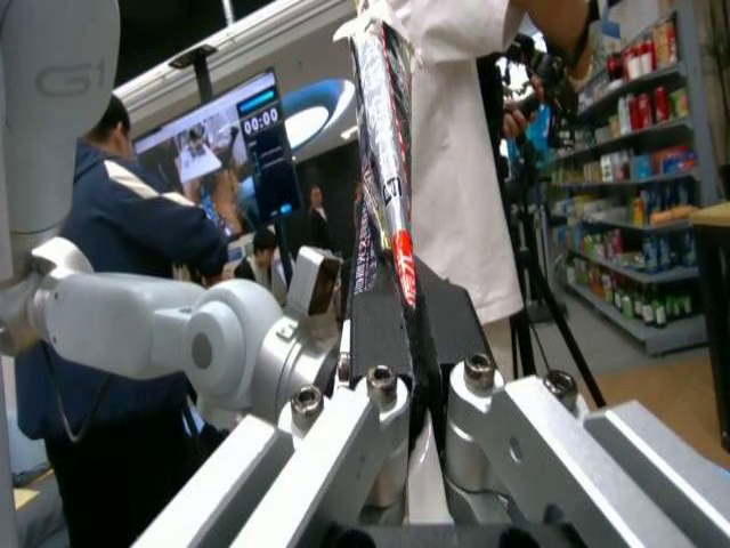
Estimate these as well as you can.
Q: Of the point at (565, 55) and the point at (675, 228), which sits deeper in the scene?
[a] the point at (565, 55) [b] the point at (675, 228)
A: [b] the point at (675, 228)
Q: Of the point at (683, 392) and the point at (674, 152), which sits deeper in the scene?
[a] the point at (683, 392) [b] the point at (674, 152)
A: [b] the point at (674, 152)
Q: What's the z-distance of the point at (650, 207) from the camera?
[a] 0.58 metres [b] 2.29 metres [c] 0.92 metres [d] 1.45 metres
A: [b] 2.29 metres
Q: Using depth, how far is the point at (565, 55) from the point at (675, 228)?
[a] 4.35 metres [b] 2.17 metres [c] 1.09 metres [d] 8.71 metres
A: [b] 2.17 metres
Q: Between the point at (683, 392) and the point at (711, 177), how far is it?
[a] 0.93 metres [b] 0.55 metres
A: [a] 0.93 metres
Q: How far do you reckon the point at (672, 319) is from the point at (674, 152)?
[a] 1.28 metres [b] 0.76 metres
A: [b] 0.76 metres
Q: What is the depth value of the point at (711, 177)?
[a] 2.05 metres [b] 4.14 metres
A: [a] 2.05 metres
